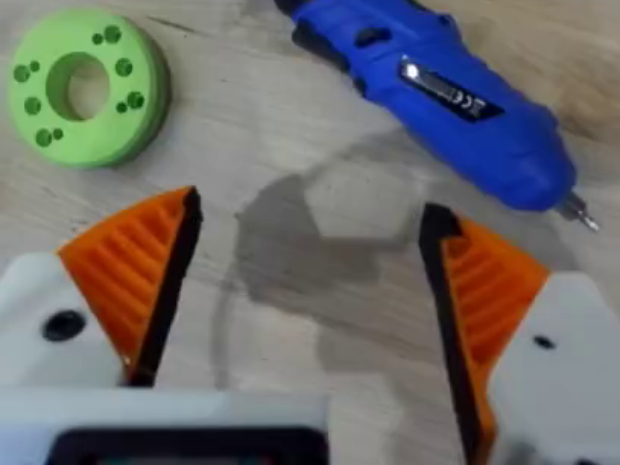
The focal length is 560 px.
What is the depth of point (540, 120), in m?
0.248
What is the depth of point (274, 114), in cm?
30.7
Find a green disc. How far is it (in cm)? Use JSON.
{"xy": [76, 37], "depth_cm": 30.3}
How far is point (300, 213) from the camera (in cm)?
30.6
